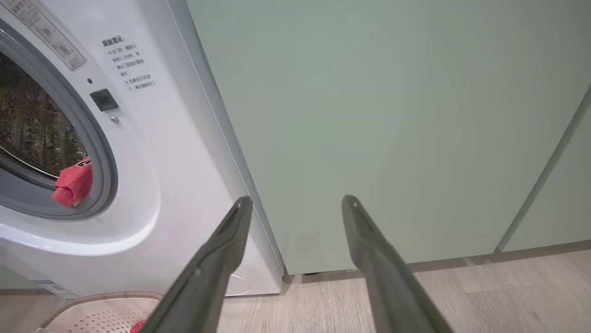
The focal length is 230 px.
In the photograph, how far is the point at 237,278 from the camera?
18.93 inches

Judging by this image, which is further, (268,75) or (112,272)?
(112,272)

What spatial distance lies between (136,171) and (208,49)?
0.210 m

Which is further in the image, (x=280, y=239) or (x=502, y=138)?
(x=280, y=239)

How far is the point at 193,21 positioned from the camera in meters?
0.204

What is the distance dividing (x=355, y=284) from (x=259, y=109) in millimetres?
475

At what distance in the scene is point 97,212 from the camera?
384 millimetres

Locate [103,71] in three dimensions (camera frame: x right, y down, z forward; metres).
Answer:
(-0.193, -0.115, 0.216)

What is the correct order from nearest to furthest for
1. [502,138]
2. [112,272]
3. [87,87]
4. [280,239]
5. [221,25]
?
1. [221,25]
2. [87,87]
3. [502,138]
4. [280,239]
5. [112,272]

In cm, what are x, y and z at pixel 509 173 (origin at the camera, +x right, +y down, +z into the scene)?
(31.5, -1.9, 32.1)

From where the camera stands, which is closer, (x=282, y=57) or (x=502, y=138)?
(x=282, y=57)

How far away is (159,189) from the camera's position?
0.318 m

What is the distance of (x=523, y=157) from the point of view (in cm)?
30.4

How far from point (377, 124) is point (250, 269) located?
1.180 ft

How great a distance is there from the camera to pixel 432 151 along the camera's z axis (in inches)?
11.66

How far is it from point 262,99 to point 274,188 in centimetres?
12.9

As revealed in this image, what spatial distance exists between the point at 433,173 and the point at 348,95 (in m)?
0.176

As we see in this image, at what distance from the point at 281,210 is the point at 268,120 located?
0.152m

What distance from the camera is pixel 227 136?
11.38 inches

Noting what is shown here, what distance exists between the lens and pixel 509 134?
282mm

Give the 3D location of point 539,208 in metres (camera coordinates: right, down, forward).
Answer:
(0.417, 0.038, 0.368)

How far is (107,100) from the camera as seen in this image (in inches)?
9.98

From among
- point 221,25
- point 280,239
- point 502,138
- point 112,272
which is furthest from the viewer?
point 112,272
